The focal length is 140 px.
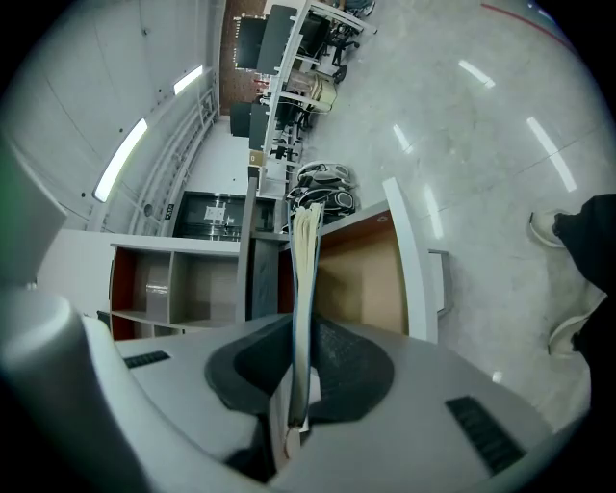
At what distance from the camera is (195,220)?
2.905 metres

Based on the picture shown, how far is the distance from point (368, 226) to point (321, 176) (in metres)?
1.003

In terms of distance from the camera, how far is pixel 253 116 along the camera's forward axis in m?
1.554

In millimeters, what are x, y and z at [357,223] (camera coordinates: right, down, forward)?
(56, -21, 153)

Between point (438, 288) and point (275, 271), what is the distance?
1.701 feet

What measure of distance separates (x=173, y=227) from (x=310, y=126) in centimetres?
356.7

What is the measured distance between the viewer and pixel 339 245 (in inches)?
8.29

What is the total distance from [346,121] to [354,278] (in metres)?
1.665

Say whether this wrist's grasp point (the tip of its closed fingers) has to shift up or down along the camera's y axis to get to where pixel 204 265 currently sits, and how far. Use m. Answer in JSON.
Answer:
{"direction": "down", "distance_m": 0.039}

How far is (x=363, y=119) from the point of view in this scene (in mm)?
952

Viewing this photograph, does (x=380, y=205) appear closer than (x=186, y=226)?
Yes

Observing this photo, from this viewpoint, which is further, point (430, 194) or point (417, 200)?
point (417, 200)

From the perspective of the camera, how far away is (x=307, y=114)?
86.26 inches

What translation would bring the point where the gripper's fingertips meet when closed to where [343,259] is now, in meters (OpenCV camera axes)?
(0.059, -0.029, 0.095)

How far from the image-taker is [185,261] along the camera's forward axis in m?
0.463

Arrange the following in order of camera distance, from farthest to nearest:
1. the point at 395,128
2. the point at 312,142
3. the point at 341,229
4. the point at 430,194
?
the point at 312,142 → the point at 395,128 → the point at 430,194 → the point at 341,229

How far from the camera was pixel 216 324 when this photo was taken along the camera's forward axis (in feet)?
1.400

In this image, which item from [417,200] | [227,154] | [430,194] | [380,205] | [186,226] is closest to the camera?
[380,205]

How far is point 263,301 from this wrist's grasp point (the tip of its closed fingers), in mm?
118

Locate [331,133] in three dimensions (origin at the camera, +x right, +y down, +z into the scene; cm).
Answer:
(31.0, -133.3, 150.6)

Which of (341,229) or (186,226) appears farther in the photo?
(186,226)

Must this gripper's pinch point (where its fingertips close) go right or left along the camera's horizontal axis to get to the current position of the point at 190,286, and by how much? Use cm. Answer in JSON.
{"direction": "left", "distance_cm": 45.9}

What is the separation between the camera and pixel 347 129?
1.178 metres

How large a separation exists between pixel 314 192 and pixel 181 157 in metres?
3.849

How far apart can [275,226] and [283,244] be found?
3326 mm

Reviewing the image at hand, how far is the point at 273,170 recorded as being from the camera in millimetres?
3642

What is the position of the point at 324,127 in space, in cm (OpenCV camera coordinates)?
(26.1, -160.3, 169.5)
